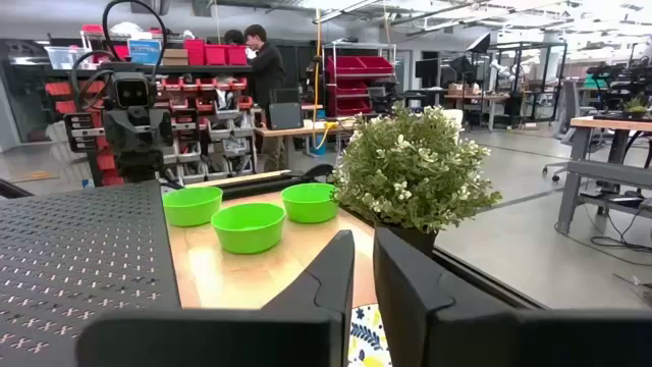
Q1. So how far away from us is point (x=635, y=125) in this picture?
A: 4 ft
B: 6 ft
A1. B

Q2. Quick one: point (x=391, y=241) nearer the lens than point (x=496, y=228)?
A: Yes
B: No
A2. A

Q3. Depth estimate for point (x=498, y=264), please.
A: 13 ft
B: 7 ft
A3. B

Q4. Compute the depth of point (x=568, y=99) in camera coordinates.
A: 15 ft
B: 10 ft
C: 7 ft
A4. B

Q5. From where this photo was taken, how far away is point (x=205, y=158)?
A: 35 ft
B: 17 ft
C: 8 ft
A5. C

